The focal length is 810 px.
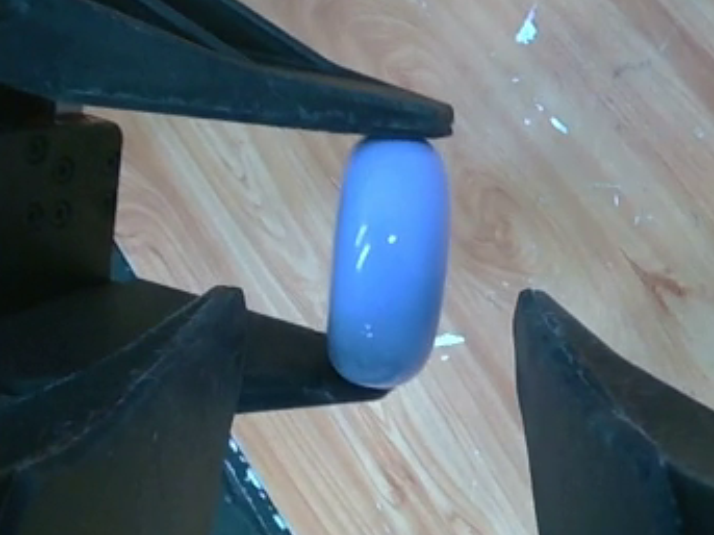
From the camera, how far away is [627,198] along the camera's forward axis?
31.0 cm

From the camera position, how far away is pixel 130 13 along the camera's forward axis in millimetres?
157

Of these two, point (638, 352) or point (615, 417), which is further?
point (638, 352)

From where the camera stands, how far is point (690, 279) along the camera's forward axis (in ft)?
0.989

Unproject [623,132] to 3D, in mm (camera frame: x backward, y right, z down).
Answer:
(-309, 105, -53)

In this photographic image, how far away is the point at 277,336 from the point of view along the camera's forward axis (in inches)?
6.84

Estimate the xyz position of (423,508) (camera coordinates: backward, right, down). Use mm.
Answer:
(-356, 29, 103)

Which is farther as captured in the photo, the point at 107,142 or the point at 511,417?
the point at 511,417

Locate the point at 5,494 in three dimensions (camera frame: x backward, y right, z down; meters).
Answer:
(-0.067, -0.028, 0.018)

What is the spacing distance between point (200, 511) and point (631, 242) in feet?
0.756

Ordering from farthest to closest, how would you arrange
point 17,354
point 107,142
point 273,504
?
point 273,504 → point 107,142 → point 17,354

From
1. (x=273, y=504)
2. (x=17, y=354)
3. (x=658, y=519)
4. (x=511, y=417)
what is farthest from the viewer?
(x=273, y=504)

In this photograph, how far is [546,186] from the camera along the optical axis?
32.4 cm

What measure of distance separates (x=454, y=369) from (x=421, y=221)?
0.713ft

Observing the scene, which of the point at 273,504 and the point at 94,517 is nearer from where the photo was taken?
the point at 94,517

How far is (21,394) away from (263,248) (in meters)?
0.248

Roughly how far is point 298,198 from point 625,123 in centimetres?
15.0

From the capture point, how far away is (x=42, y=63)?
125 millimetres

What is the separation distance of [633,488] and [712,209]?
0.252 m

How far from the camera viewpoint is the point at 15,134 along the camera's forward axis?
16.2 cm

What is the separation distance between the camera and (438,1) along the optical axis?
1.120ft

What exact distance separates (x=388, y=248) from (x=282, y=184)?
25.0 centimetres

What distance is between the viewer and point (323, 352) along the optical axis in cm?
17.0
